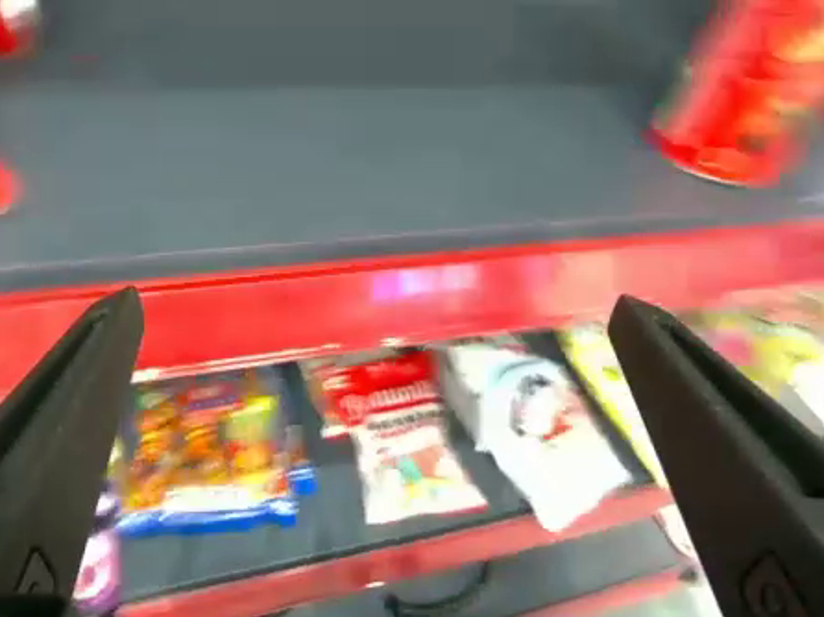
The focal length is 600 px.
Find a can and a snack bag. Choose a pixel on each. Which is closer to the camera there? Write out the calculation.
Can: pixel (786, 52), depth ≈ 25.5 cm
Snack bag: pixel (383, 401), depth ≈ 53.7 cm
Depths: 25.5 < 53.7
Answer: can
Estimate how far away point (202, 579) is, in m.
0.452
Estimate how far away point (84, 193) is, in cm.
22.2
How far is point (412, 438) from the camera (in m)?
0.524
